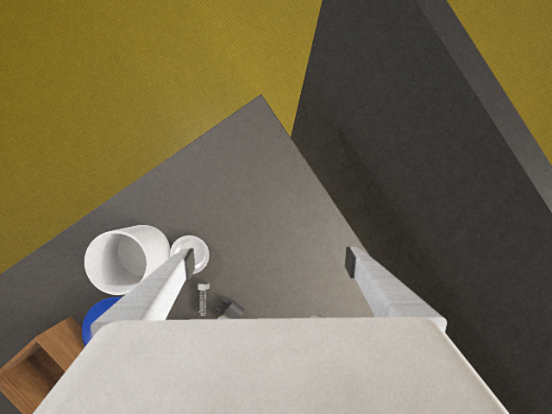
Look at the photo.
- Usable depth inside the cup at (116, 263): 0.080 m
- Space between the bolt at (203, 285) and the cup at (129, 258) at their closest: 0.060 m
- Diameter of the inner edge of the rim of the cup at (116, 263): 0.084 m
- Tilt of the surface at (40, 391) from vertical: 0°
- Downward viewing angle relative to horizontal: 87°
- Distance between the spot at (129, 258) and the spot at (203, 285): 0.134 m
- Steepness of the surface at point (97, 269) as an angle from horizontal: 90°
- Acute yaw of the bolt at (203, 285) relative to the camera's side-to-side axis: 88°
